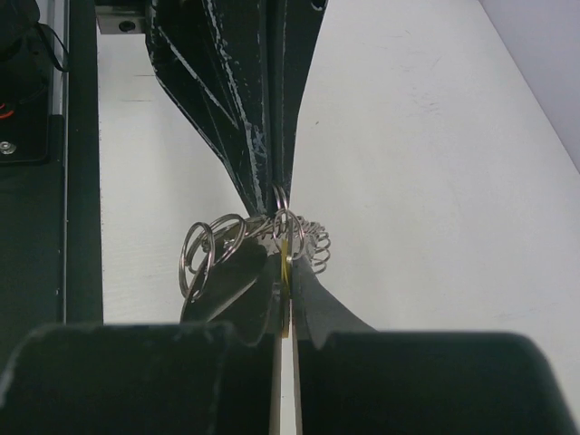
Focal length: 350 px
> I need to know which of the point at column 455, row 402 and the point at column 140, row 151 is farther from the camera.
The point at column 140, row 151
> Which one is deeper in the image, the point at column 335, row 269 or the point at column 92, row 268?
The point at column 335, row 269
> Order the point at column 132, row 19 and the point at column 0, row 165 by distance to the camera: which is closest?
The point at column 132, row 19
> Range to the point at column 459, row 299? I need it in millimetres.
421 millimetres
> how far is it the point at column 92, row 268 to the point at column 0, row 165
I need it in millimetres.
146 millimetres
